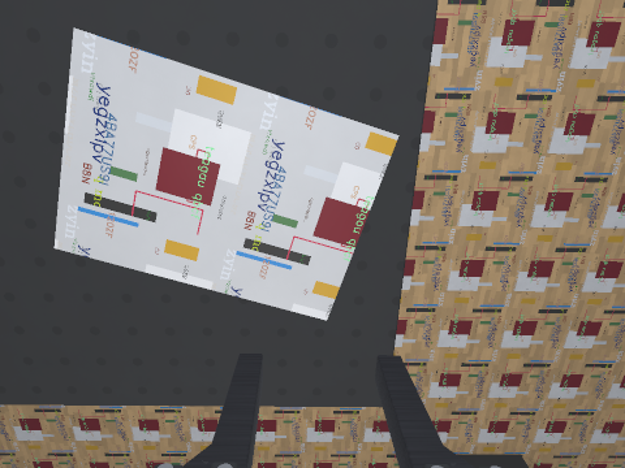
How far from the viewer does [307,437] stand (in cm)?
171.2

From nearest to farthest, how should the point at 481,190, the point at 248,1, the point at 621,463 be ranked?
the point at 248,1
the point at 481,190
the point at 621,463

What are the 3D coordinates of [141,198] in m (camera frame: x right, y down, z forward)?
(-0.169, -0.035, 0.342)

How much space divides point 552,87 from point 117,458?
2.43 meters

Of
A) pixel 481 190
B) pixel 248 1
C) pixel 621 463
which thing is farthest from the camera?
pixel 621 463

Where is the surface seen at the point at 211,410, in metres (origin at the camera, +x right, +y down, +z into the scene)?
(-0.474, 0.821, 1.633)

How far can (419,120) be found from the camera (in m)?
0.33

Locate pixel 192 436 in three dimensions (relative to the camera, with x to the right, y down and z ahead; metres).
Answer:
(-0.583, 0.972, 1.682)

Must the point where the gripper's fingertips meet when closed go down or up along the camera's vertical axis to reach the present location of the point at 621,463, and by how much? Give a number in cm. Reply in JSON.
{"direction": "down", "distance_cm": 110.6}

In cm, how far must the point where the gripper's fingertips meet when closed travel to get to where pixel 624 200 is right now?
170.8

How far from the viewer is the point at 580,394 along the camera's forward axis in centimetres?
168.7

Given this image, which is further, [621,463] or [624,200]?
[621,463]

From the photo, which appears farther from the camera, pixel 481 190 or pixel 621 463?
pixel 621 463

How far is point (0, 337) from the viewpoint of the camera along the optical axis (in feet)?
1.27

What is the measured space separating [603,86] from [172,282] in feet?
4.99

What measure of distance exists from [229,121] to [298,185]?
8.7 centimetres

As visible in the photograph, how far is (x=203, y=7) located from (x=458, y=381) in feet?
5.78

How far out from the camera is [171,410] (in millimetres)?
1624

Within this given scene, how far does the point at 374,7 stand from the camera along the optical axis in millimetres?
298

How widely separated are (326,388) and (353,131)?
299 mm

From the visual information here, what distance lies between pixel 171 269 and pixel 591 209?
62.09 inches

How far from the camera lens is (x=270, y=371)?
0.42 metres

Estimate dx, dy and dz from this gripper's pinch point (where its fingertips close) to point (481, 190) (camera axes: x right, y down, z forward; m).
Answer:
(0.617, -0.213, 1.200)

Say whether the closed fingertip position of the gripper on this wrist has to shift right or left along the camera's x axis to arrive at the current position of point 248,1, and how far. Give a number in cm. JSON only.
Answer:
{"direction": "left", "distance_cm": 5.7}

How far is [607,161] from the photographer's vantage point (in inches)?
52.10

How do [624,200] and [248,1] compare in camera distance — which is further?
[624,200]

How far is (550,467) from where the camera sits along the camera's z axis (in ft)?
6.04
